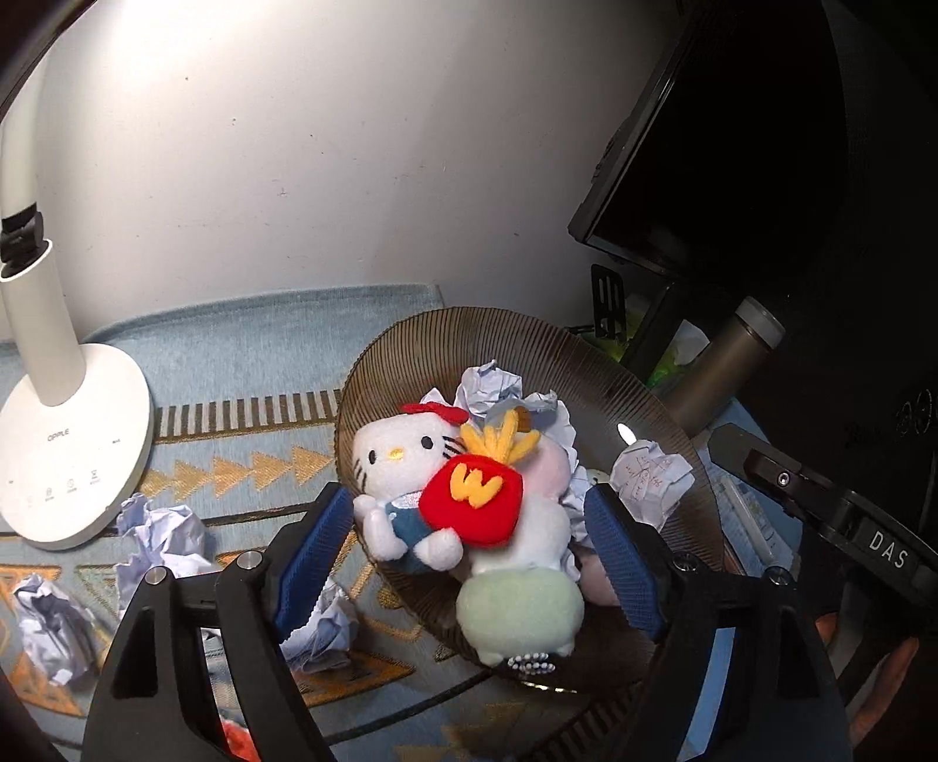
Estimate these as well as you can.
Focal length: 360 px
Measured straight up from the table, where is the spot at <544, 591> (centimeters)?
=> 8.3 cm
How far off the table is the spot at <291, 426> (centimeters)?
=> 0.0 cm
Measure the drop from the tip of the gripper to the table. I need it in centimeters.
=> 9.1 cm
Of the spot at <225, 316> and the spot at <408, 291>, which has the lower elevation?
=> the spot at <225, 316>
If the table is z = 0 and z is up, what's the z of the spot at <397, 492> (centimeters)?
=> 7.1 cm
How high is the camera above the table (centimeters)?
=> 19.8 cm
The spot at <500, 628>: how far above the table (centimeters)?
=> 7.5 cm
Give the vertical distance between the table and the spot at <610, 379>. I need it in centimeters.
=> 6.2 cm
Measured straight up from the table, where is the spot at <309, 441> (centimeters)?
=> 0.0 cm
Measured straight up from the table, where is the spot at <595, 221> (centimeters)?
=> 17.2 cm
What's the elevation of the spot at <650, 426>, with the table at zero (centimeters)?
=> 5.8 cm
